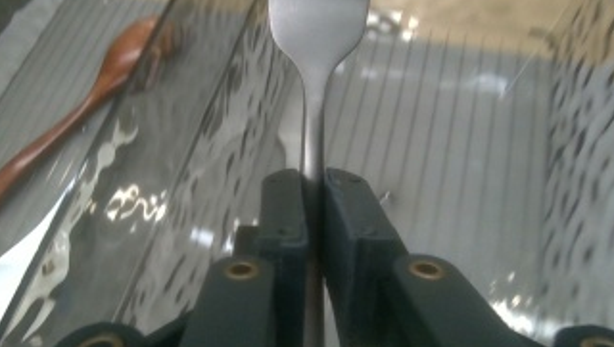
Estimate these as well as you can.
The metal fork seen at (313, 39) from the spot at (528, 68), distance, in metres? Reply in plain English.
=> The 3D distance between the metal fork seen at (313, 39) and the spot at (528, 68) comes to 0.209 m.
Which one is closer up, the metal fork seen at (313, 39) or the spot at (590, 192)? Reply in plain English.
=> For the metal fork seen at (313, 39) versus the spot at (590, 192), closer to the camera is the metal fork seen at (313, 39).
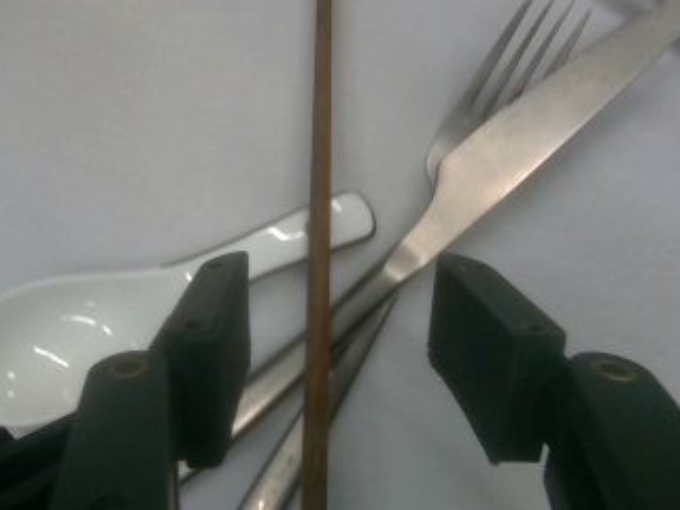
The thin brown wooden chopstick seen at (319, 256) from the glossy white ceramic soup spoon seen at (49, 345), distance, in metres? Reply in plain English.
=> The 3D distance between the thin brown wooden chopstick seen at (319, 256) and the glossy white ceramic soup spoon seen at (49, 345) comes to 0.088 m.
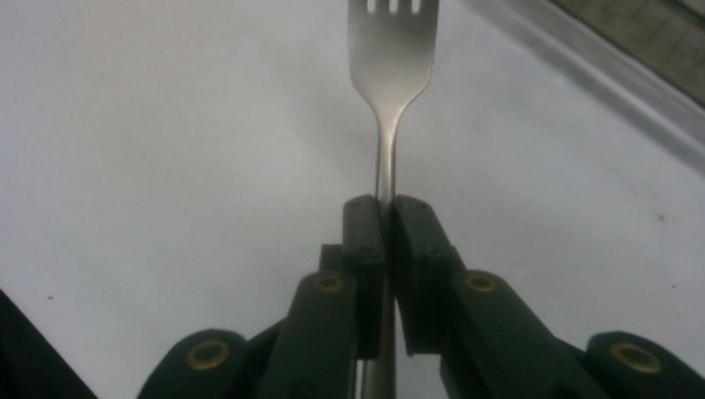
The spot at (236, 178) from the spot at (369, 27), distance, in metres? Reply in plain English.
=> The 3D distance between the spot at (236, 178) and the spot at (369, 27) comes to 0.102 m.
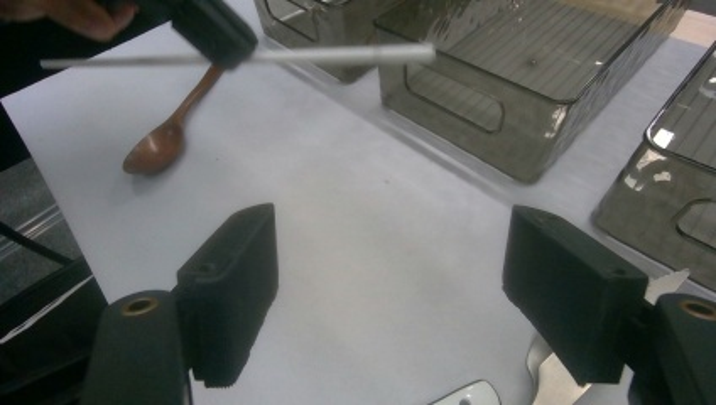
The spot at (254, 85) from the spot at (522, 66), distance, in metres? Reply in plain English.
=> The 3D distance between the spot at (254, 85) and the spot at (522, 66) comes to 0.259 m.
